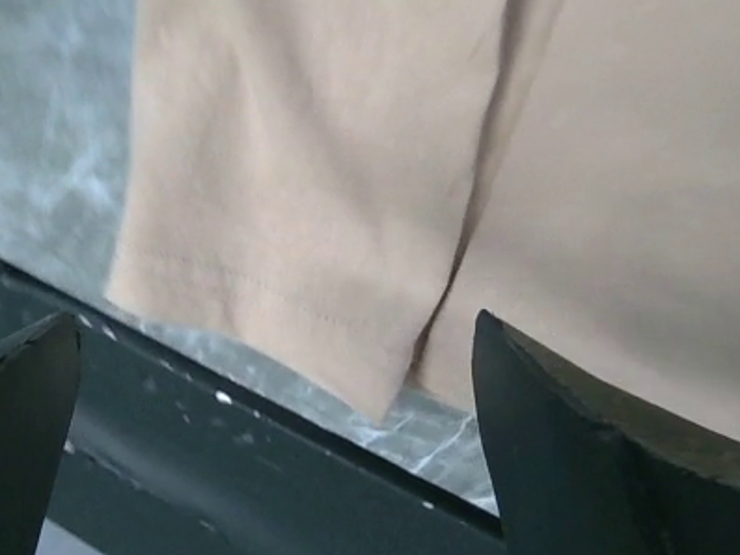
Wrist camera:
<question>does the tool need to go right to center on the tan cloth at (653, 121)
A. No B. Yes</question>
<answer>B</answer>
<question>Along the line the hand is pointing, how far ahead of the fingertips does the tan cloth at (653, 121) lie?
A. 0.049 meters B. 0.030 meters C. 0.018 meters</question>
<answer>A</answer>
